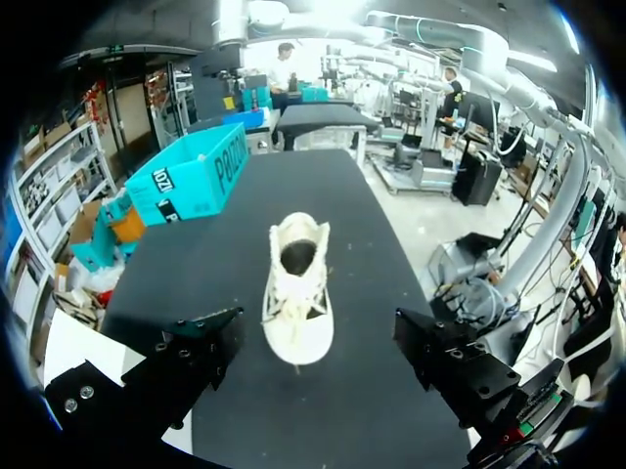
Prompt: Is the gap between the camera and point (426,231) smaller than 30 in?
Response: No

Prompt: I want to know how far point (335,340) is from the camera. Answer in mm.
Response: 272 mm

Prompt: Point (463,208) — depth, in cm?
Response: 185.2 cm

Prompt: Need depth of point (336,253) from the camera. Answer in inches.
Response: 15.6 in

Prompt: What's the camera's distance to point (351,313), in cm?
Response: 30.5 cm

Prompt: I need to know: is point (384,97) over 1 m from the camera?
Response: Yes

